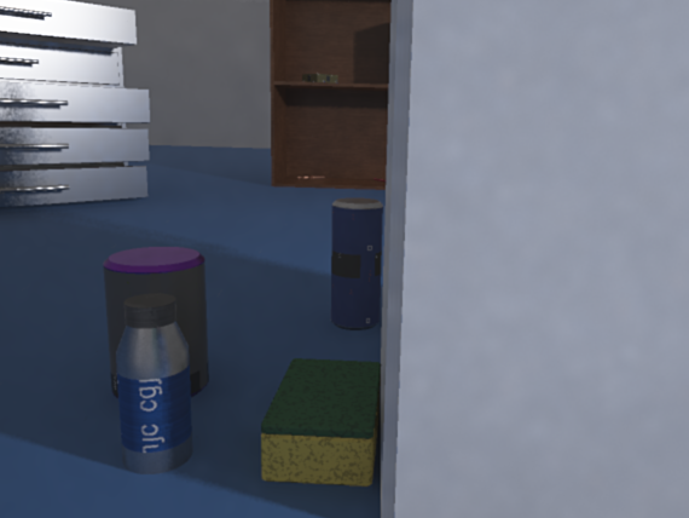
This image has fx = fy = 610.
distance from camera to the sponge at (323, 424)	36.9 cm
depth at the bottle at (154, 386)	37.3 cm
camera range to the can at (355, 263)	61.8 cm
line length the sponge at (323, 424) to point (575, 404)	14.8 cm
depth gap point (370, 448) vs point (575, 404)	6.1 cm
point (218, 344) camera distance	59.8 cm
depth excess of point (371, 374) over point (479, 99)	16.7 cm
